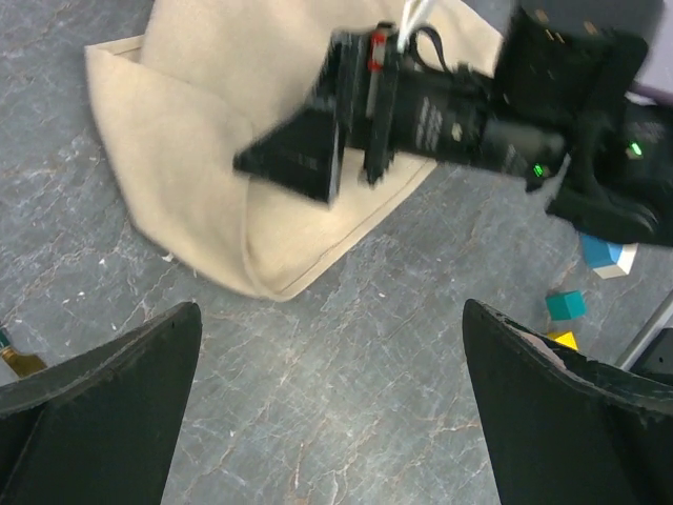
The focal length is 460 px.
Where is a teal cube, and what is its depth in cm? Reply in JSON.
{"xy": [565, 304], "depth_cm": 46.5}
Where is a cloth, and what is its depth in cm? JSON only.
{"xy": [196, 84], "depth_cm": 37.8}
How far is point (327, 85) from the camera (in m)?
0.262
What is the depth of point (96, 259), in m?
0.328
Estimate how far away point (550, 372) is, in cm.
8.8
